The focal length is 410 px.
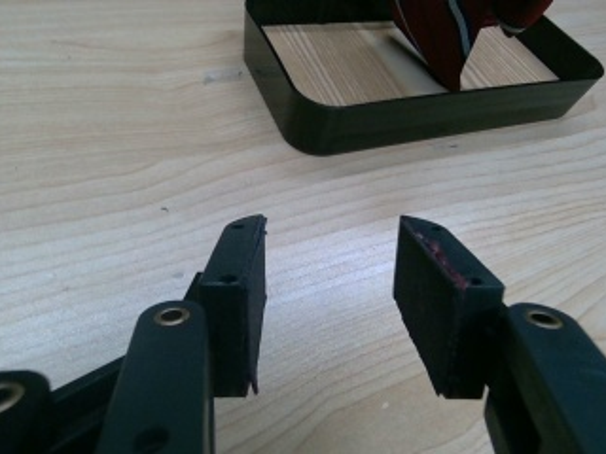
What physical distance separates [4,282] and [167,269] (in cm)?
5.4

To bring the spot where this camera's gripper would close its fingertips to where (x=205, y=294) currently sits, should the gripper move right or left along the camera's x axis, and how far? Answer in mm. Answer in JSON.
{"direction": "left", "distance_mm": 24}

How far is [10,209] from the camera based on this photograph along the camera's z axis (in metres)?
0.152

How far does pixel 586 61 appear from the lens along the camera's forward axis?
253 millimetres

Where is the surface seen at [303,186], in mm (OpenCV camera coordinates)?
(0, -18, 187)

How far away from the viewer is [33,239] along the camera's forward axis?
0.147 metres

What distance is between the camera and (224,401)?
13.0cm

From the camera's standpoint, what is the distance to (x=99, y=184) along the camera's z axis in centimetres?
16.6

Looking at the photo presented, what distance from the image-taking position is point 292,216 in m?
0.176

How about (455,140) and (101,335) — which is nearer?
(101,335)

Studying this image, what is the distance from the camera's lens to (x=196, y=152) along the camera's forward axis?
0.610 feet

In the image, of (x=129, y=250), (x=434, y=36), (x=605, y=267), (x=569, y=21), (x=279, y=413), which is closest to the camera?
(x=279, y=413)

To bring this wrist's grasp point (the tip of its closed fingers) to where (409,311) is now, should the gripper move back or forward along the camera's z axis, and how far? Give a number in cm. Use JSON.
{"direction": "back", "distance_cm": 1.9}

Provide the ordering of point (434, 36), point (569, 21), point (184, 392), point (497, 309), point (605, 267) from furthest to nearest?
1. point (569, 21)
2. point (434, 36)
3. point (605, 267)
4. point (497, 309)
5. point (184, 392)

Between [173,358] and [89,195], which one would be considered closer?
[173,358]

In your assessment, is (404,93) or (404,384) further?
(404,93)

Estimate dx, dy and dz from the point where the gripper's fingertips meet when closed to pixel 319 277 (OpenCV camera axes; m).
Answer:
(0.000, 0.012, 0.049)

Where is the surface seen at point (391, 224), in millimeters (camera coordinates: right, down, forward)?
(39, -1, 185)

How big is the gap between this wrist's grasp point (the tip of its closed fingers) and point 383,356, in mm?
58

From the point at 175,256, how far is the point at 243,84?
0.110m

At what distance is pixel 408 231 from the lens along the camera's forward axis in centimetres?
9.5

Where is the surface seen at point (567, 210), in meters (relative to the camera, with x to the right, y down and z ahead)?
(0.135, -0.008, 0.213)

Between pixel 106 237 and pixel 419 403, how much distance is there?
128 millimetres

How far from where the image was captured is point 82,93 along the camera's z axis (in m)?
0.192

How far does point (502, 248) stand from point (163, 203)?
15.2cm

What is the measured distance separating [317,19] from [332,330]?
188 millimetres

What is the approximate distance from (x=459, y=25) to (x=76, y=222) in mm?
196
